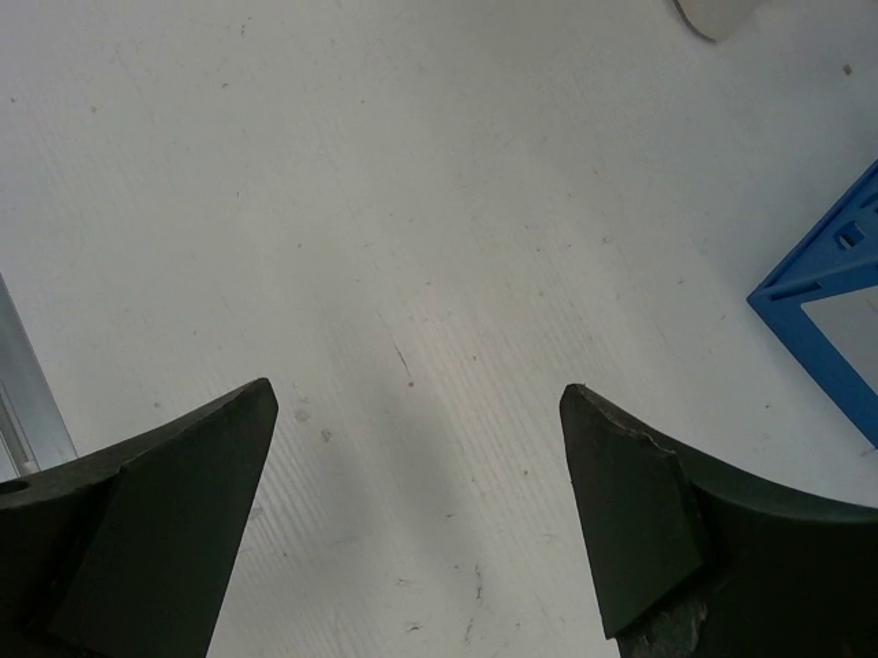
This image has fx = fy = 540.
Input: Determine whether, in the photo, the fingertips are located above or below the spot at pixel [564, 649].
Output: above
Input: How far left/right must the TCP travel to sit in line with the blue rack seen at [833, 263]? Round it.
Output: 20 centimetres to the right
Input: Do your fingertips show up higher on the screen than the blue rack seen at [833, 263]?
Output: no
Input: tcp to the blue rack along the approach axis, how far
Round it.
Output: around 11 centimetres
